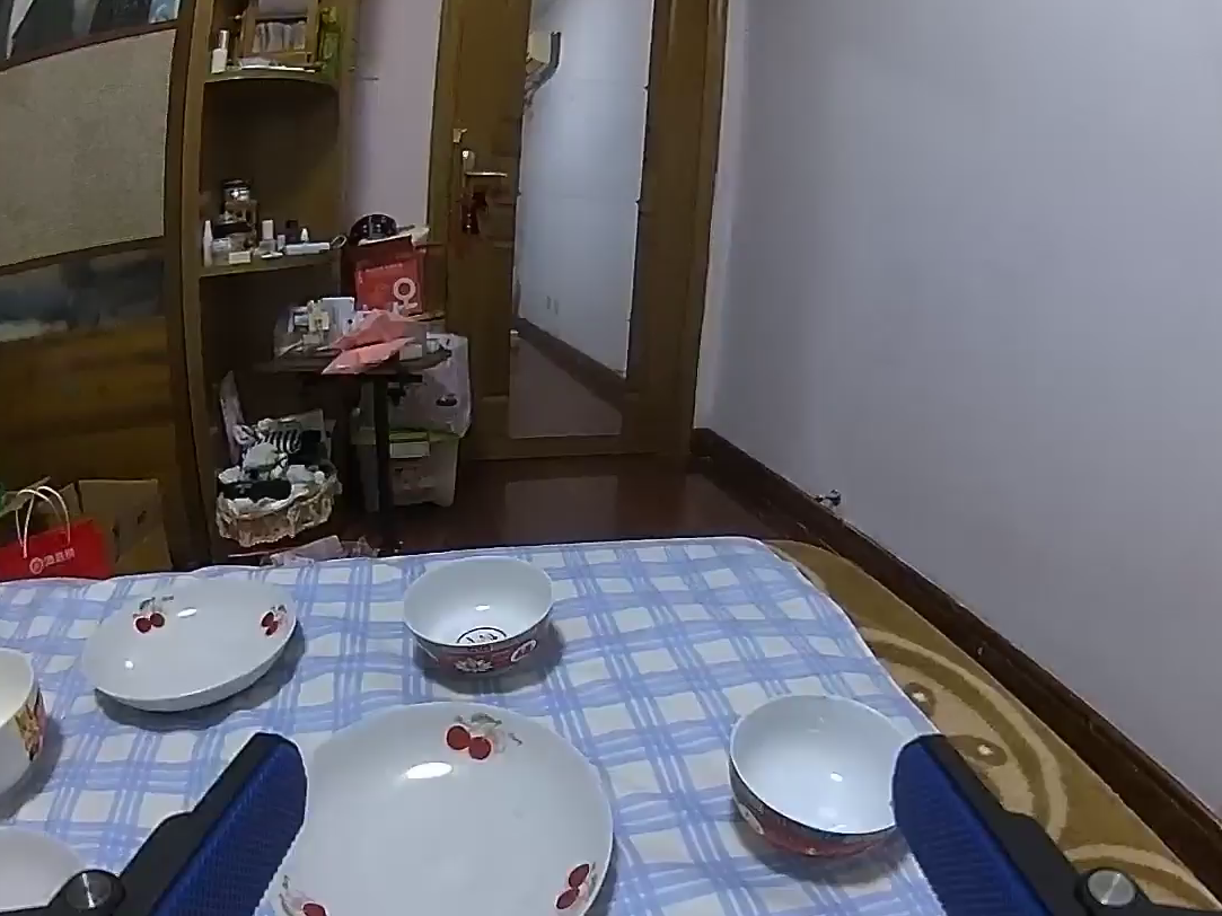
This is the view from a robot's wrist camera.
* **the plain white glazed ceramic bowl at <480, 611> depth estimate:** 21 inches
* **required jaw opening for the plain white glazed ceramic bowl at <480, 611>:** 4 inches
